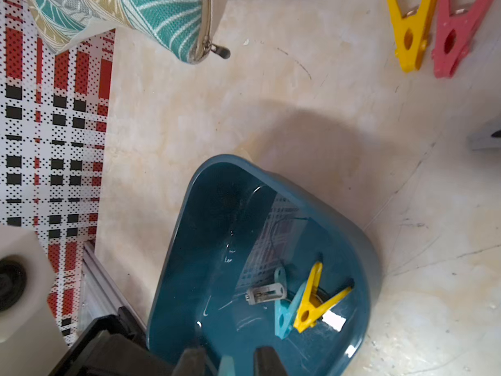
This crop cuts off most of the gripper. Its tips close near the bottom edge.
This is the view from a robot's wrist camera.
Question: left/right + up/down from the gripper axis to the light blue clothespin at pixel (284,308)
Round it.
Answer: 4 centimetres to the right, 8 centimetres down.

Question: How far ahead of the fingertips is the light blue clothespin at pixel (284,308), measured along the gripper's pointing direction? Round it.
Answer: 11 centimetres.

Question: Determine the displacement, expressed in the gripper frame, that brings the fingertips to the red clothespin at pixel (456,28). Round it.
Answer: 12 centimetres to the right, 11 centimetres up, 12 centimetres forward.

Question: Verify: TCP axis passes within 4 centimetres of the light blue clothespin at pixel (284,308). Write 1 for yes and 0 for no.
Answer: 0

